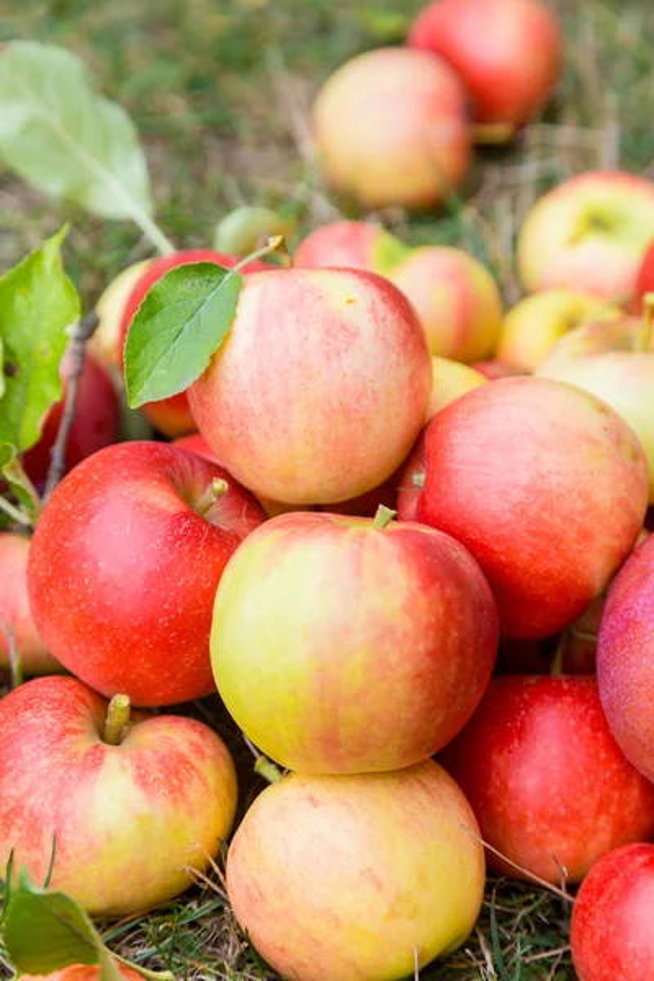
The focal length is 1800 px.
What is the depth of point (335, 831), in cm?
47.3
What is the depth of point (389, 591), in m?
0.461
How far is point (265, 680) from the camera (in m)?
0.467
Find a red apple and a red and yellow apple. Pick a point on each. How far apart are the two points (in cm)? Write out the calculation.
Red apple: pixel (352, 643), depth: about 45.9 cm
Red and yellow apple: pixel (358, 872), depth: about 46.9 cm
Offset across the image: about 6.1 cm
Depth offset = 46.9 - 45.9 = 1.0 cm
Straight-line distance = sqrt(offset across the image^2 + depth offset^2) = sqrt(6.1^2 + 1.0^2) = 6.2 cm
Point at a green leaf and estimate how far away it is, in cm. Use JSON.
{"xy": [179, 329], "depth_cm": 51.5}
